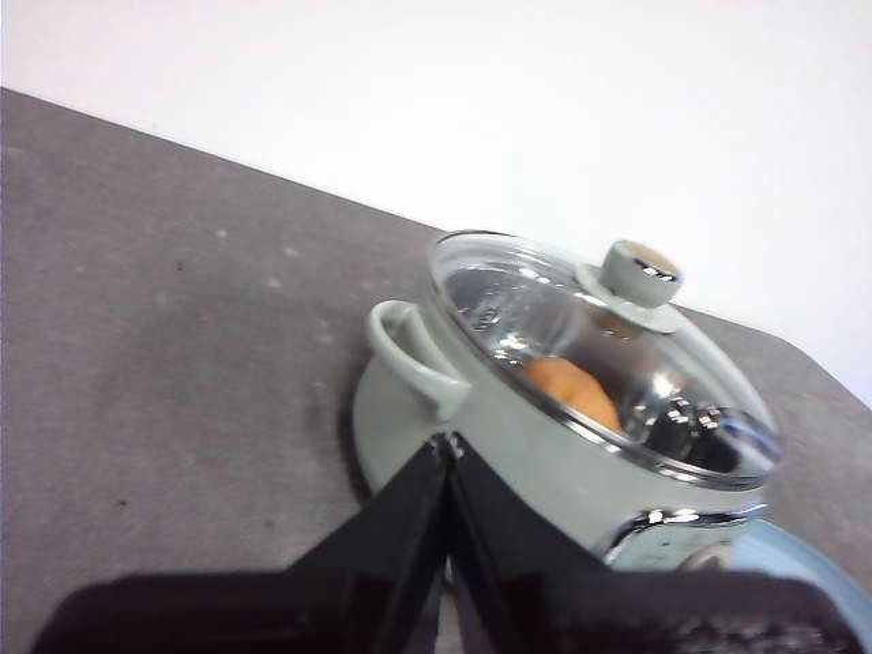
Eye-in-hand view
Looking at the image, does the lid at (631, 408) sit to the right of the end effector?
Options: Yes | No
Yes
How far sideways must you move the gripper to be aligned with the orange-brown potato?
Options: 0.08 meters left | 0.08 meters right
0.08 meters right
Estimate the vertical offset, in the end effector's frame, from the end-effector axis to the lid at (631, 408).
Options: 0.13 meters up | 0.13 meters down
0.13 meters down
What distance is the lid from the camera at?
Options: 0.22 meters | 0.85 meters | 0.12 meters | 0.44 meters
0.44 meters
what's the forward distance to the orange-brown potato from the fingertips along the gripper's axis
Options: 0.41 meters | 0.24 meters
0.24 meters
